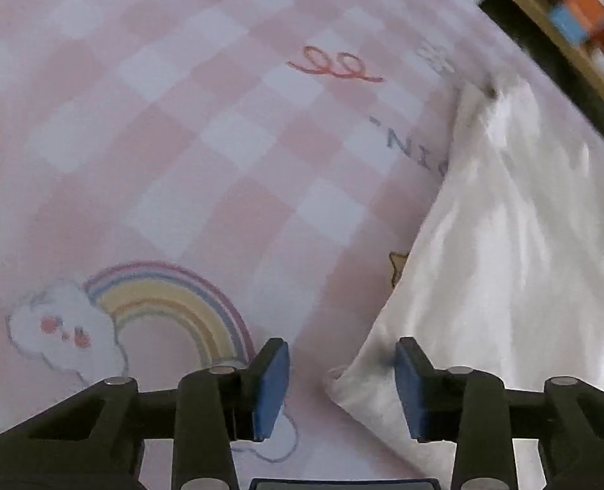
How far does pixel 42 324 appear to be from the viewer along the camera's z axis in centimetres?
13.6

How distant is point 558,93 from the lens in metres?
0.412

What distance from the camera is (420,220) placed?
0.233 m

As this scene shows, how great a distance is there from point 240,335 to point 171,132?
0.087 m

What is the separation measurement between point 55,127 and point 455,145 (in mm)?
212

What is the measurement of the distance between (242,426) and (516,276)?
7.62 inches

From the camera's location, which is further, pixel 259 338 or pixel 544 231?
pixel 544 231

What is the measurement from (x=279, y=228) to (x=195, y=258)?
3.9cm

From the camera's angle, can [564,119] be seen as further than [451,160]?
Yes

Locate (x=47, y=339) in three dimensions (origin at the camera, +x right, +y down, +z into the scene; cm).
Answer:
(-8.2, 3.0, 13.5)

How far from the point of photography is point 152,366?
14.7 cm

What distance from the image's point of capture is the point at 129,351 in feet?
0.480

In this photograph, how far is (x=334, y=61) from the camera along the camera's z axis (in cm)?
25.7

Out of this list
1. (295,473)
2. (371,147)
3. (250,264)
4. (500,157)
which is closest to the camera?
(295,473)

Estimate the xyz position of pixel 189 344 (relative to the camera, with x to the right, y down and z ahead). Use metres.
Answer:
(-0.039, 0.033, 0.157)

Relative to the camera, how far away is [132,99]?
18.6 cm

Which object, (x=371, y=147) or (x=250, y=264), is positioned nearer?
(x=250, y=264)

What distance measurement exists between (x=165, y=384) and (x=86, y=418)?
0.064m

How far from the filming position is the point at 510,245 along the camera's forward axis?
23.9 cm

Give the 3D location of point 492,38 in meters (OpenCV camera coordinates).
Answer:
(0.173, -0.191, 0.387)

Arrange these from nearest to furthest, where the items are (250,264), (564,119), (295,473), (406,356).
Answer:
1. (406,356)
2. (295,473)
3. (250,264)
4. (564,119)

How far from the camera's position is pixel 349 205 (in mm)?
216

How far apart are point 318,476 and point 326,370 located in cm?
4.1
